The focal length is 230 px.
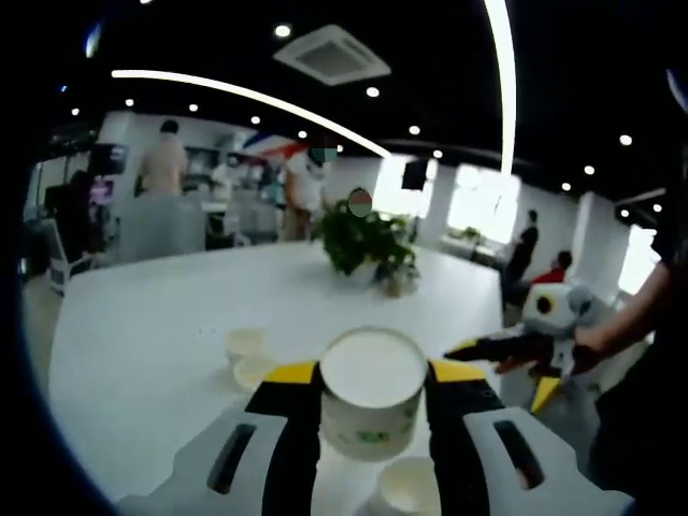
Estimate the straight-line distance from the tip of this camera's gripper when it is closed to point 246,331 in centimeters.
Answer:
30.4

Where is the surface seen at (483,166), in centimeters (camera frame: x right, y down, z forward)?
(273.5, -234.3, 460.6)

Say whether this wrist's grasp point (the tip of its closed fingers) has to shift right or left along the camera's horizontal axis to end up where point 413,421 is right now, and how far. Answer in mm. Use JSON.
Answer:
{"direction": "right", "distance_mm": 27}

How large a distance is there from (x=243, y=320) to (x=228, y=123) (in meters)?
5.288

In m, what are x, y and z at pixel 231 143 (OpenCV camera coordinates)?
(-3.017, -2.674, 3.880)

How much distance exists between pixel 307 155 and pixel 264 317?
1.370 meters

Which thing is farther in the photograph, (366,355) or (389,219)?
(389,219)

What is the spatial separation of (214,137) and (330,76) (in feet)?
10.756

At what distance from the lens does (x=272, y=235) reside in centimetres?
258.3

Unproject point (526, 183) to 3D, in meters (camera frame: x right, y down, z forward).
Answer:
(3.625, -1.866, 4.108)

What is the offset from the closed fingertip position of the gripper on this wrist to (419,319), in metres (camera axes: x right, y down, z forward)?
(0.165, 0.123, 0.572)

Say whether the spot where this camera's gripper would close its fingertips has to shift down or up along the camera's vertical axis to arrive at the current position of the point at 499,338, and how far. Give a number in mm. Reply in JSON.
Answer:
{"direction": "down", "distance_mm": 49}

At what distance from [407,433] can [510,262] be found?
151.38 inches

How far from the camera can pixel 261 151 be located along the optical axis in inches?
178.71

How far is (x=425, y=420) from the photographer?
319mm

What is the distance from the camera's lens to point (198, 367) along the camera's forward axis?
12.06 inches

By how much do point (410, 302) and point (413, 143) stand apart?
5.038 metres

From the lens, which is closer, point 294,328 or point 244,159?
point 294,328

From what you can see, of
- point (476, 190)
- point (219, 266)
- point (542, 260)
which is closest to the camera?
point (219, 266)

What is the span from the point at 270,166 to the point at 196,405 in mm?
5509

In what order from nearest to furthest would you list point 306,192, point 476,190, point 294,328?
point 294,328, point 306,192, point 476,190

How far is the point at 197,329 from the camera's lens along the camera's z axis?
1.316 ft

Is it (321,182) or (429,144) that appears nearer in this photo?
(321,182)

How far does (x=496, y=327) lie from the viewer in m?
0.713

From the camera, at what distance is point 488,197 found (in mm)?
4630

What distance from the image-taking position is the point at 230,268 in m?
0.772

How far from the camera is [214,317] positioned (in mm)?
465
